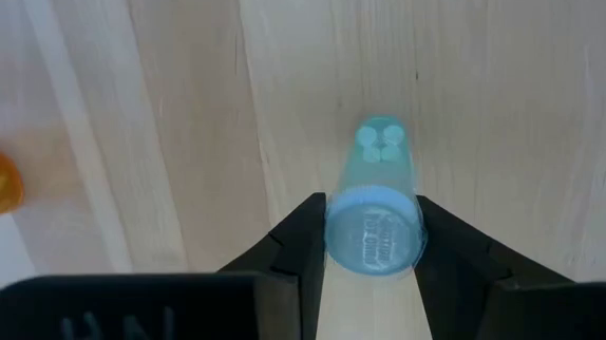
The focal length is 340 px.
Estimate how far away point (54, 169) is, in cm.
16.7
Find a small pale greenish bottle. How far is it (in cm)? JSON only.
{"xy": [374, 233], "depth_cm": 8.5}
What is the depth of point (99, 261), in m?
0.182
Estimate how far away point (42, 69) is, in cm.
15.1
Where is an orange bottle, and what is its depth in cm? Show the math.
Pixel: (11, 177)
Endpoints: (12, 162), (12, 209)
Apparent span = 209 − 162 = 47 px
Physical span ≈ 2.5 cm
Depth = focal length × physical span ÷ apparent span = 340 × 2.5 ÷ 47 = 18.1 cm
